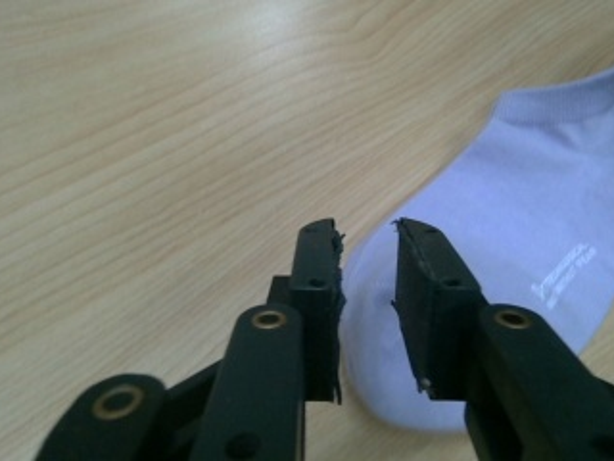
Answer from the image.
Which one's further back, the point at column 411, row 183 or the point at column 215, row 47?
The point at column 215, row 47 lies farther out.
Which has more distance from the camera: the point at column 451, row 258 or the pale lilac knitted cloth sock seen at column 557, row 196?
The pale lilac knitted cloth sock seen at column 557, row 196 lies farther out.
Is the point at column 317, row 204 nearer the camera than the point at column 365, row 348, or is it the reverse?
The point at column 365, row 348 is nearer the lens.
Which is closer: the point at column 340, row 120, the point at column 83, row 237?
I'd say the point at column 83, row 237.
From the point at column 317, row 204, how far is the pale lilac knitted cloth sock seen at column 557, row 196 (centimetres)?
Around 10.5cm.
